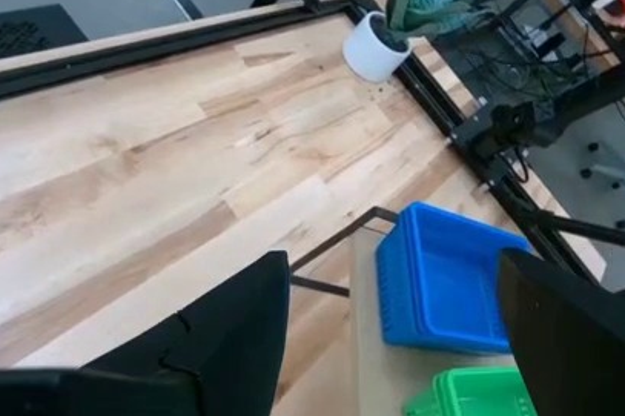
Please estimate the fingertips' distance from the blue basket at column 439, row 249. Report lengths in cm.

40.2 centimetres

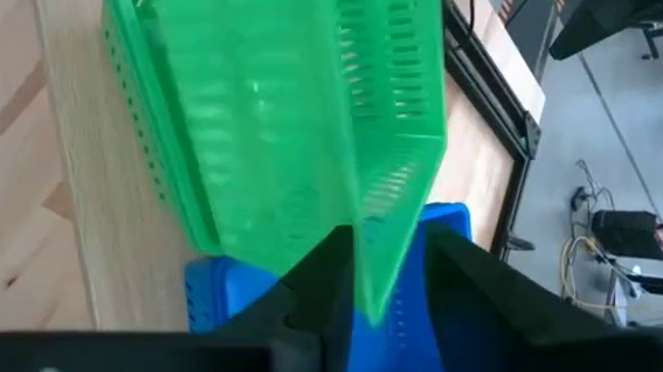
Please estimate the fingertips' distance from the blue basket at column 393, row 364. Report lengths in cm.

20.5 centimetres

